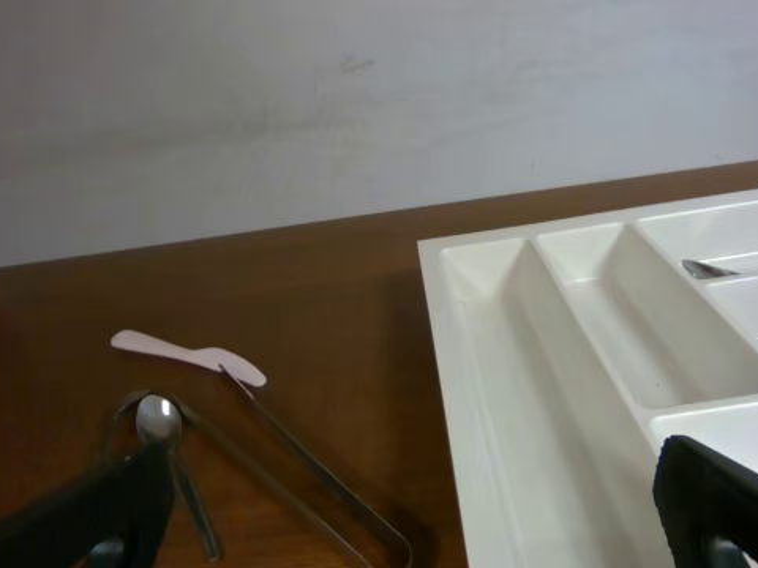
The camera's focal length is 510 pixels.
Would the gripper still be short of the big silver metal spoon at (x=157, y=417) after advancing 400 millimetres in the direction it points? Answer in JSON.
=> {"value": false}
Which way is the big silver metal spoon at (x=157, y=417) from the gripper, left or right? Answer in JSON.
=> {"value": "left"}
